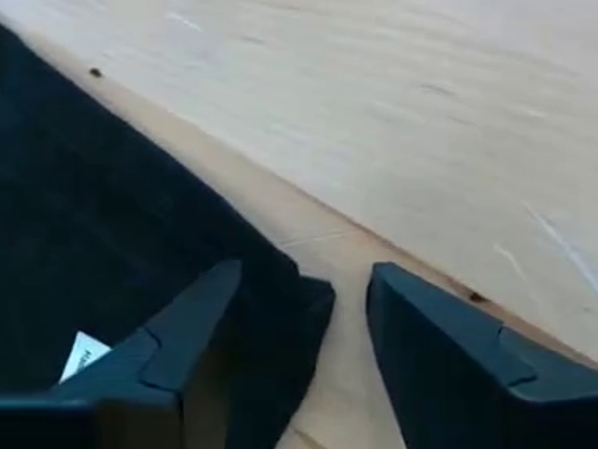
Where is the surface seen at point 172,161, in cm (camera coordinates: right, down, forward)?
(-3.0, -1.5, 11.7)

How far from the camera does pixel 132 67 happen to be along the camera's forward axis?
0.397ft

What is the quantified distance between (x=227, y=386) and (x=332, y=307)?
3.1 centimetres

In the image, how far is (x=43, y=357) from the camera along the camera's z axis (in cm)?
12.9

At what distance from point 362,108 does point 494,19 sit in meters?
0.03

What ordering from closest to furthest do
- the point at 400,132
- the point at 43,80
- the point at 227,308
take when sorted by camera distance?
the point at 227,308
the point at 400,132
the point at 43,80

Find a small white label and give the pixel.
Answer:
(86, 353)

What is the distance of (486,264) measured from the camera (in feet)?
0.34

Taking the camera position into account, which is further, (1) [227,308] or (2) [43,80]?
(2) [43,80]

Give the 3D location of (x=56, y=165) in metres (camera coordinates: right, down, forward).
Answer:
(-0.061, -0.015, 0.126)

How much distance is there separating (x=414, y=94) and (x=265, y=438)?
7.9 centimetres

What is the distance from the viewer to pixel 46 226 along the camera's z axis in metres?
0.13

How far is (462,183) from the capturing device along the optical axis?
0.338 ft

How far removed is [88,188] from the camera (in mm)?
123

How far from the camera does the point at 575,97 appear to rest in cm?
9.7

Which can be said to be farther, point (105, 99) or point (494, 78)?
point (105, 99)

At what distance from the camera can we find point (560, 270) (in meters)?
0.10

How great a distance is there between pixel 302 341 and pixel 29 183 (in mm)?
80
